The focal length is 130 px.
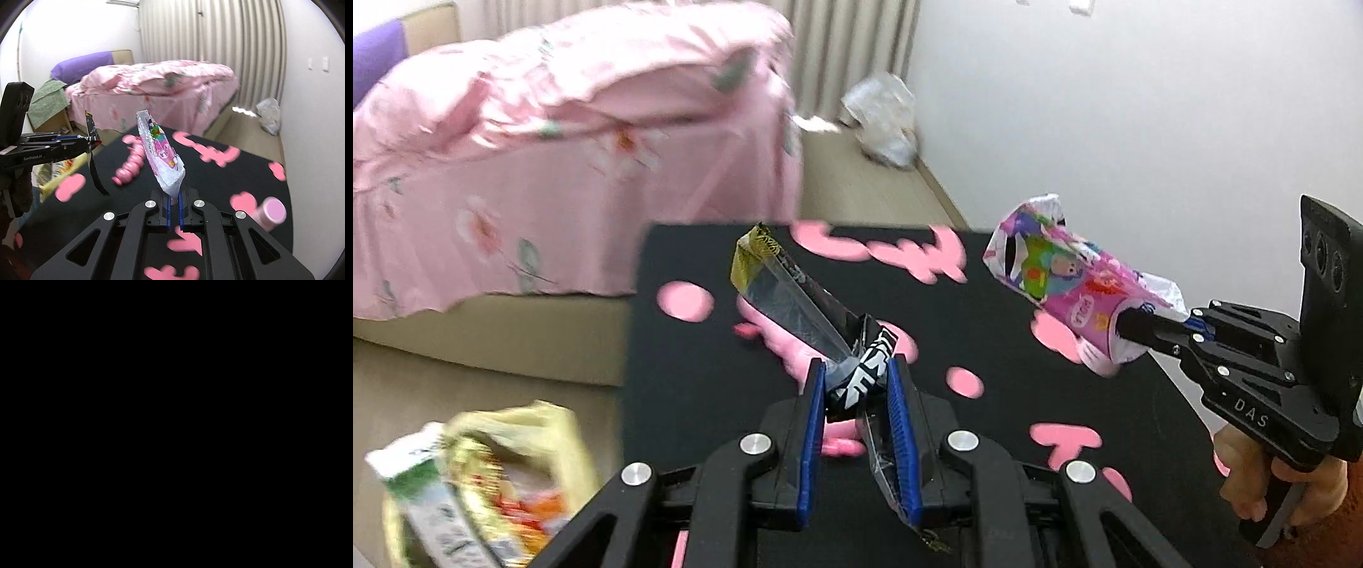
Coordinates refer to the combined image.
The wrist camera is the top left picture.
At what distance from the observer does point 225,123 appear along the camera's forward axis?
146.2 centimetres

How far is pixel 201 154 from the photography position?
35.8 cm

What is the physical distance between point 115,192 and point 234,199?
24.9cm

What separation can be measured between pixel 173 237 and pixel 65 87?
77.74 inches

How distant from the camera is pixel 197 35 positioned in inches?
65.72

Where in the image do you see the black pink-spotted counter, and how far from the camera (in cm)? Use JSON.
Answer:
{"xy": [237, 174], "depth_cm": 30.1}

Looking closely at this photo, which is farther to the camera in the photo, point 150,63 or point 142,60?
point 142,60

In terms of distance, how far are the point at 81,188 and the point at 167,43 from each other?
2.712 metres

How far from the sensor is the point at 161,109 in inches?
21.75

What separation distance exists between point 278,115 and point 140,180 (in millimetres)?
1735

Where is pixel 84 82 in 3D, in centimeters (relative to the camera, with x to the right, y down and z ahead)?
(-76.2, -53.2, 87.1)

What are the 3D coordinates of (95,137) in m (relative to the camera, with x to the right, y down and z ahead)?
(-0.122, -0.012, 0.188)

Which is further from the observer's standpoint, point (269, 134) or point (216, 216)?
point (269, 134)

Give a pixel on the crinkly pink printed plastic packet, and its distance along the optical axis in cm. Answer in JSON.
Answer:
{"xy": [162, 157], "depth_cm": 11.2}

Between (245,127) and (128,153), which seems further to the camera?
(245,127)

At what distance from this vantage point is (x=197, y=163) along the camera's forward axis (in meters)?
0.329

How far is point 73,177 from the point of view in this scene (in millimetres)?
253

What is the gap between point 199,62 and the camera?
5.010 feet

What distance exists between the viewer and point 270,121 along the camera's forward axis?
1303 mm
